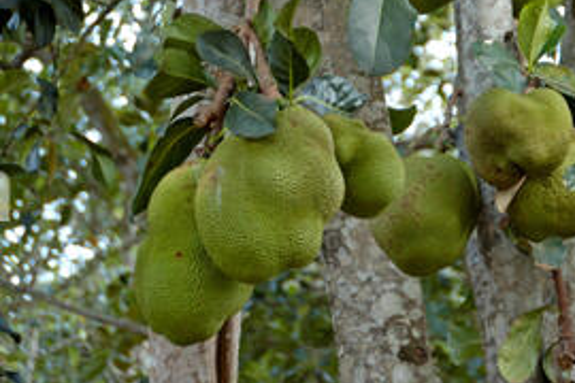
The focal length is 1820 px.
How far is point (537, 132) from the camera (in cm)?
358.0
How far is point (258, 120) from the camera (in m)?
2.90
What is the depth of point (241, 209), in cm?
286.6
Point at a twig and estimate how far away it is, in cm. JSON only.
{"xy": [569, 337], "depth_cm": 371.4}
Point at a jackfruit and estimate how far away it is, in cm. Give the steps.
Pixel: (182, 267)
Edges: (167, 173), (192, 341)
Size in the image = sqrt((192 - 167)**2 + (341 - 173)**2) = 170 px
Actual size ~ 27.7 cm
Distance from the camera = focal length * actual size / size in the image = 1820 * 27.7 / 170 = 296.6 cm
